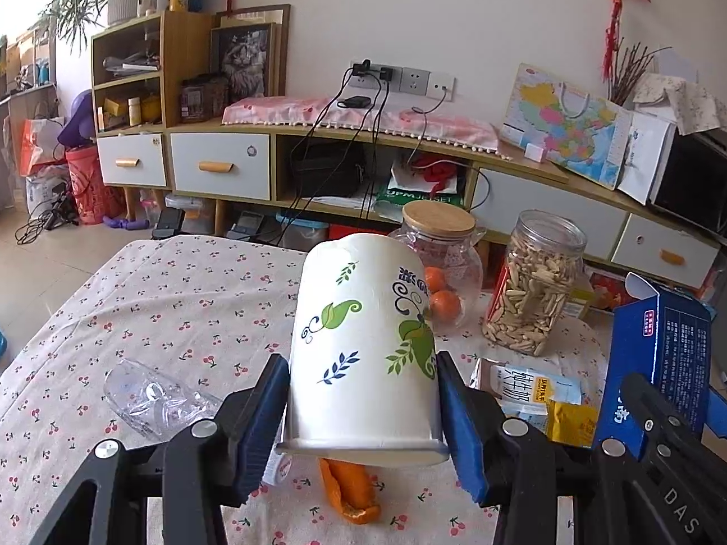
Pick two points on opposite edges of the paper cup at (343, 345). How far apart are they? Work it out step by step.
Real span ~ 4.6 cm
Edge pixels: (293, 339), (434, 358)
Span in the image = sqrt((434 - 293)**2 + (358 - 339)**2) = 142 px
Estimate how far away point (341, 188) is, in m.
0.96
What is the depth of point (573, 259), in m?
0.32
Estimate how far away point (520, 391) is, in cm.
29.7
